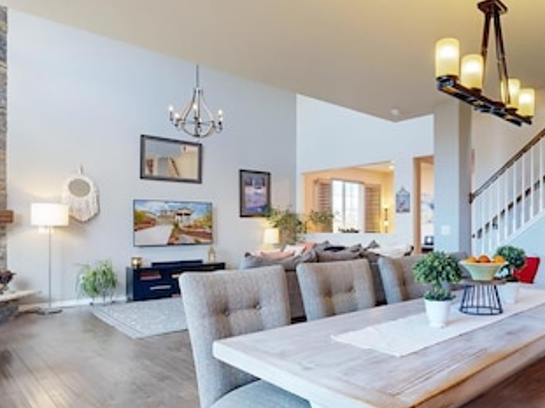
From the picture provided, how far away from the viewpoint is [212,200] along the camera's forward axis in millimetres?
8495

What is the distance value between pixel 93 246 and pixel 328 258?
166 inches

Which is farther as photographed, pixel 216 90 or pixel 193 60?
pixel 216 90

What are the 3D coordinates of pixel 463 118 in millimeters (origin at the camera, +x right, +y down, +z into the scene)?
(2170, -979, 4527)

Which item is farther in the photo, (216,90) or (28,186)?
(216,90)

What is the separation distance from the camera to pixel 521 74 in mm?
3712

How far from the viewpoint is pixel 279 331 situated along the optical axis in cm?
169

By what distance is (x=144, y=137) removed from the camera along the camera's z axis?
7.93 m

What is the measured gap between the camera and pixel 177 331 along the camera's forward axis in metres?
4.99

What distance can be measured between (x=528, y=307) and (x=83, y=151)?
7028mm

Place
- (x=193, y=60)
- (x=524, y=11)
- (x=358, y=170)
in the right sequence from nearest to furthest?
(x=524, y=11) < (x=193, y=60) < (x=358, y=170)

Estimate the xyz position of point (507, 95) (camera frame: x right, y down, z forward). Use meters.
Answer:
(1.43, -0.67, 2.38)

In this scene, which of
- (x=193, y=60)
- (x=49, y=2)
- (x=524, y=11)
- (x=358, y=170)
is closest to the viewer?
(x=524, y=11)

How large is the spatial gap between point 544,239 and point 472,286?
2.73 metres

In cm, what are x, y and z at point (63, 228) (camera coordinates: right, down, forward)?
(-295, 40, 734)

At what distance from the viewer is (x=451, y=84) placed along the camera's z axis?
6.54ft

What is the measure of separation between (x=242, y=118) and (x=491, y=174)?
511 cm

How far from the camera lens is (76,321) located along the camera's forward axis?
5.95 m

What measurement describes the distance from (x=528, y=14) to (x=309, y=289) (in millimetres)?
2369

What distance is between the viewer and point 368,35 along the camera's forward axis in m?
3.23

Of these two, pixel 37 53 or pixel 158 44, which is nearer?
pixel 158 44

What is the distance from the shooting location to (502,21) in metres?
2.80

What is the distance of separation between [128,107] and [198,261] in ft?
9.09
